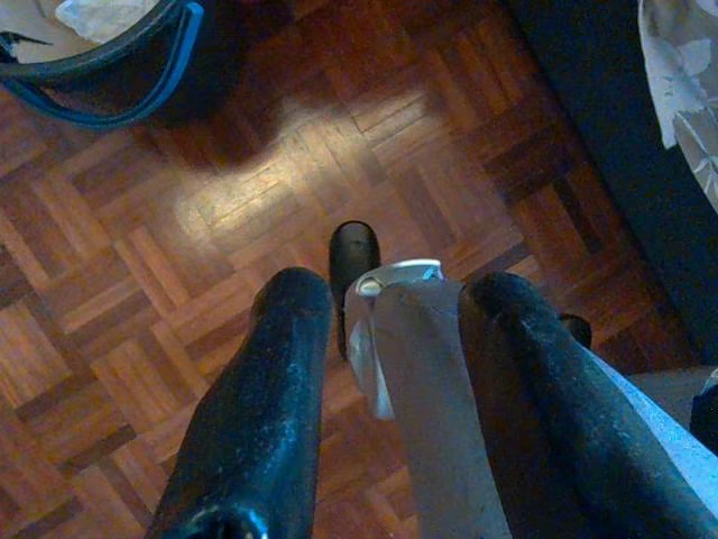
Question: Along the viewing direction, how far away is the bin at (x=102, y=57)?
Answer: 33.0 centimetres

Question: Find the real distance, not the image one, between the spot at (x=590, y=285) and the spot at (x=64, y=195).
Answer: 76.1 centimetres

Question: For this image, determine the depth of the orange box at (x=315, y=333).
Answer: Not in frame

